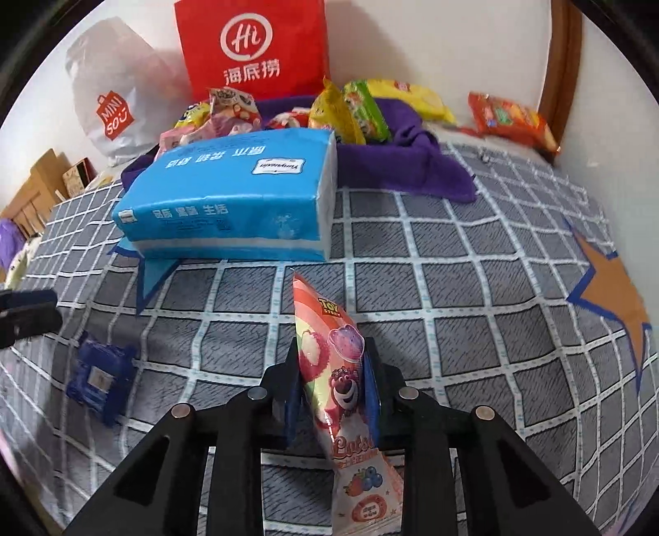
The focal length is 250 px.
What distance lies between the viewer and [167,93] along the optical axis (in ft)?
0.906

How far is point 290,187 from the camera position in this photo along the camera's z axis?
4.57 inches

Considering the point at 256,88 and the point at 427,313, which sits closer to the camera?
the point at 427,313

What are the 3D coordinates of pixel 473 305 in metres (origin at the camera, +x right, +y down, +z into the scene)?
(0.083, 0.015, 0.135)

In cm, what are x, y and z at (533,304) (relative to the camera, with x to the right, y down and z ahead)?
(13.1, 1.5, 12.9)

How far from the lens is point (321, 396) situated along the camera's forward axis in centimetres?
8.8

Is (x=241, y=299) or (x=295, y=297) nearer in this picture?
(x=295, y=297)

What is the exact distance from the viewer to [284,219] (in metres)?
0.125

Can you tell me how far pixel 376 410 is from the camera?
74mm

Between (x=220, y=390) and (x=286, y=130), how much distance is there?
167 mm

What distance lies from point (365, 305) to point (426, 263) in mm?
51

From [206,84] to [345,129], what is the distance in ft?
1.008

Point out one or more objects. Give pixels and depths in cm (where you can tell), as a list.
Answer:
- red paper bag [251,45]
- orange packet [511,117]: 29.8 cm
- pink fruit-candy packet [329,371]: 9.2 cm
- small dark blue packet [101,379]
- white shopping bag [111,98]
- yellow packet [416,96]: 30.9 cm

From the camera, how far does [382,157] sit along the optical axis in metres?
0.179

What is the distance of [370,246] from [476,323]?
0.083 m

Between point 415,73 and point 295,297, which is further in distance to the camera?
point 415,73

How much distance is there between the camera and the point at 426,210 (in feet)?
0.611

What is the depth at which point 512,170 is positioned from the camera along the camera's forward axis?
0.230 metres
